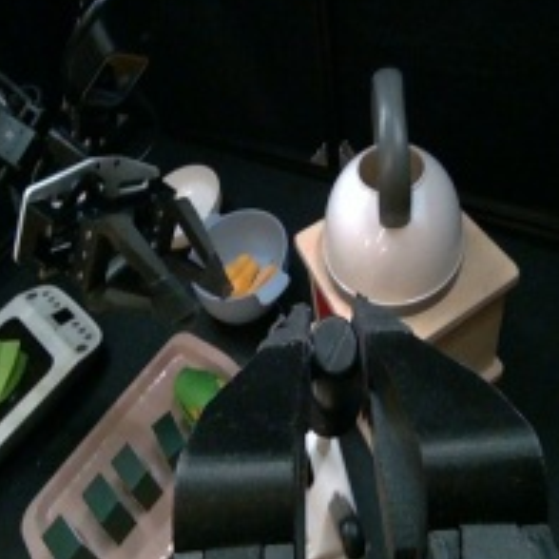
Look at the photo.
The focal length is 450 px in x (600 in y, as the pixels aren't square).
> Where in the image can you see the white kettle? Return JSON.
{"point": [403, 209]}
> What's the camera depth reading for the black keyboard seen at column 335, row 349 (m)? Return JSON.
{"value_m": null}
